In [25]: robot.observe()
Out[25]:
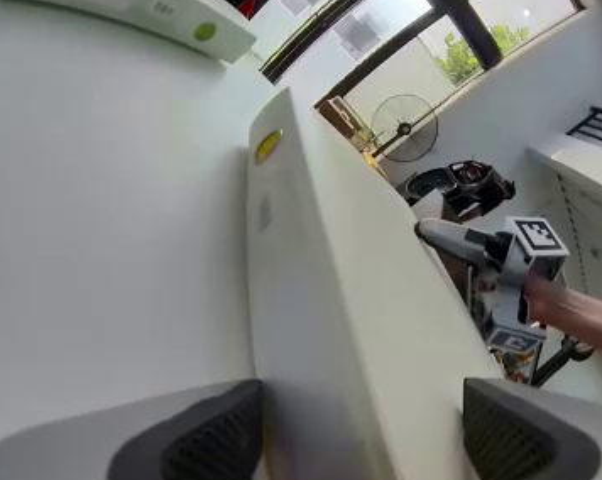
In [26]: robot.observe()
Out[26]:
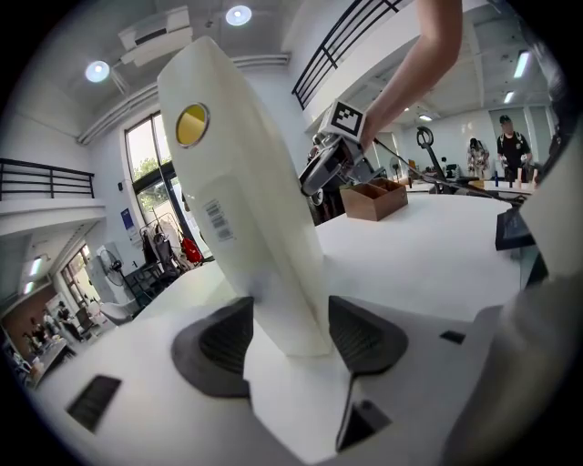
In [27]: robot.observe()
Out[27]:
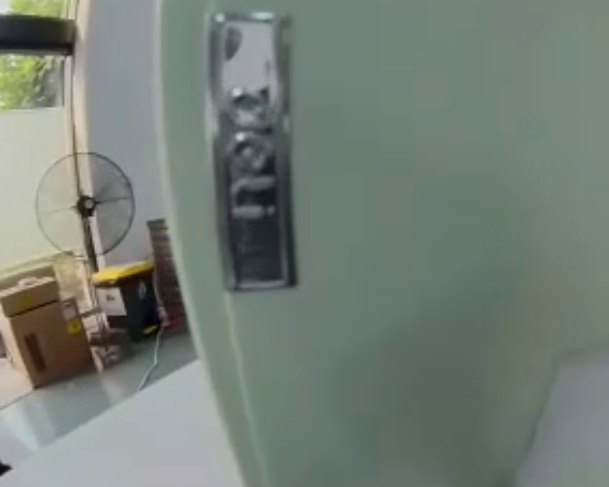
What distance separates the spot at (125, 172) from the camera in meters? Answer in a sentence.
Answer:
I'd estimate 2.88 m.
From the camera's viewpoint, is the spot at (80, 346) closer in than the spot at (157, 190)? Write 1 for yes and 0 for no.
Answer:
1
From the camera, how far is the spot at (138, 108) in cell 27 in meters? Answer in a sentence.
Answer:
The spot at (138, 108) in cell 27 sits about 2.95 m away.
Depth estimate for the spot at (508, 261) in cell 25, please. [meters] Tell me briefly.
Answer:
0.20 m.
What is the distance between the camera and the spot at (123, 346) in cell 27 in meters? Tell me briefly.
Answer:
About 2.24 m.
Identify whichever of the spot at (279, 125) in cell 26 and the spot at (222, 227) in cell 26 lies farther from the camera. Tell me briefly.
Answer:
The spot at (279, 125) in cell 26.
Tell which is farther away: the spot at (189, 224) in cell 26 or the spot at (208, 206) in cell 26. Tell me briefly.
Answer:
Farther: the spot at (189, 224) in cell 26
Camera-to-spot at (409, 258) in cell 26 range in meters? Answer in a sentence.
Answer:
It's about 0.20 m away.
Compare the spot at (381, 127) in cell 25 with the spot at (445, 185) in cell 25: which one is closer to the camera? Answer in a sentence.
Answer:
Pretty sure it's the spot at (445, 185) in cell 25.
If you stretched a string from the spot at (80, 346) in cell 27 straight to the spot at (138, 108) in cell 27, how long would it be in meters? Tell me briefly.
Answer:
roughly 2.09 m
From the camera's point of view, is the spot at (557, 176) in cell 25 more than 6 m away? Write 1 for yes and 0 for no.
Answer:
0
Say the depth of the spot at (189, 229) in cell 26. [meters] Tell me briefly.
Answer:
About 2.89 m.
